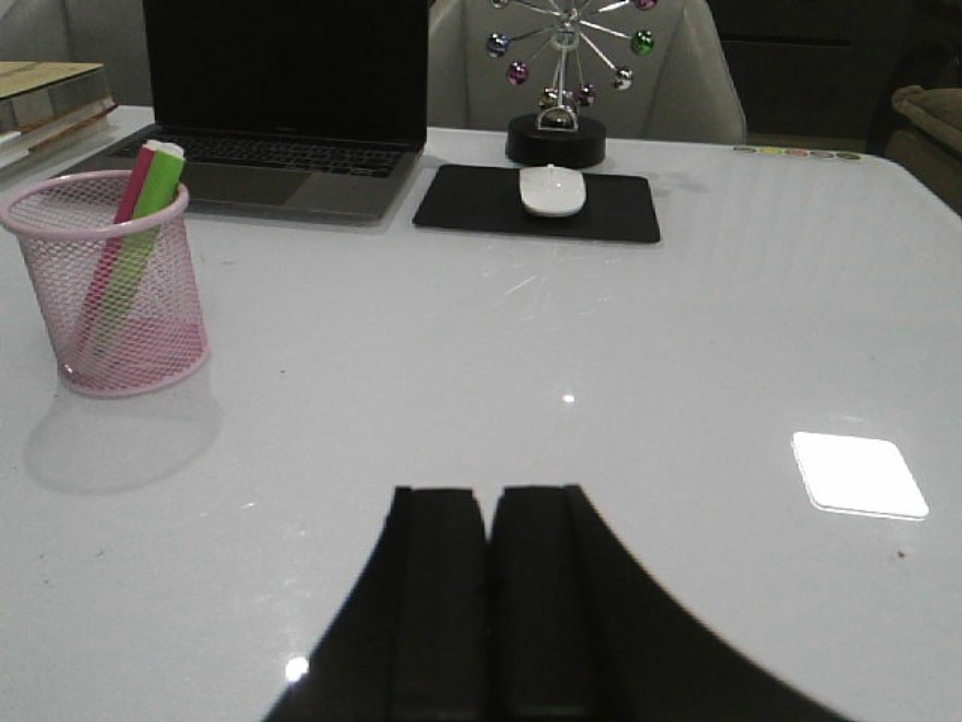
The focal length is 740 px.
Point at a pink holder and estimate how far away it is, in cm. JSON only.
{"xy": [114, 286], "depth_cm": 37.9}
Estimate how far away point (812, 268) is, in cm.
57.6
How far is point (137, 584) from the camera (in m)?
0.30
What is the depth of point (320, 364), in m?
0.44
